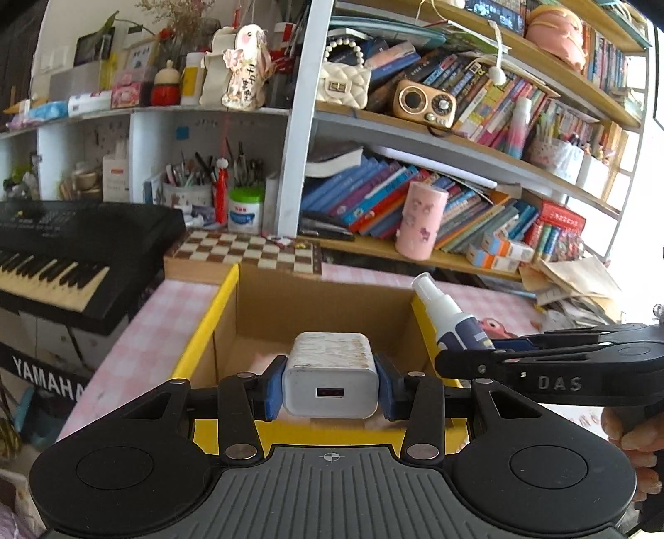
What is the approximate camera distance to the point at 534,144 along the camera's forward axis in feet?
1.96

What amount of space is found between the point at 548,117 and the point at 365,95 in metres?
0.47

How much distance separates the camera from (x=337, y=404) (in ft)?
0.39

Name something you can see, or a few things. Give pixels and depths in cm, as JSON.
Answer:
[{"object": "yellow-edged open cardboard box", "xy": [316, 303], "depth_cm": 38.8}]

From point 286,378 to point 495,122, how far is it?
2.443 feet

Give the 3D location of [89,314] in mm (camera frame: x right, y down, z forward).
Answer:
(-375, 44, 366)

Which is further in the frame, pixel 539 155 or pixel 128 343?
pixel 539 155

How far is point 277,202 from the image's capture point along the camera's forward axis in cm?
60.1

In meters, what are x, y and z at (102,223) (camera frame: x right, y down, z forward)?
(-0.506, -0.137, 0.531)

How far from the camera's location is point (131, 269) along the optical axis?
453 mm

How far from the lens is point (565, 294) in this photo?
0.59 metres

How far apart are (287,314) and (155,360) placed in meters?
0.19

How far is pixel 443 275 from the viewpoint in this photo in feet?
2.44

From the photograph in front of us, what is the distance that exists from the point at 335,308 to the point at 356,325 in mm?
38

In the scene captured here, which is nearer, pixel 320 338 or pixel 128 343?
pixel 320 338

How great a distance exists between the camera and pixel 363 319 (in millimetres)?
396

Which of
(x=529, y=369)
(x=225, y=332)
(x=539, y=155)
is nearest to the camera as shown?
(x=529, y=369)

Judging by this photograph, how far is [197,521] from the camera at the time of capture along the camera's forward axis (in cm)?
3.8
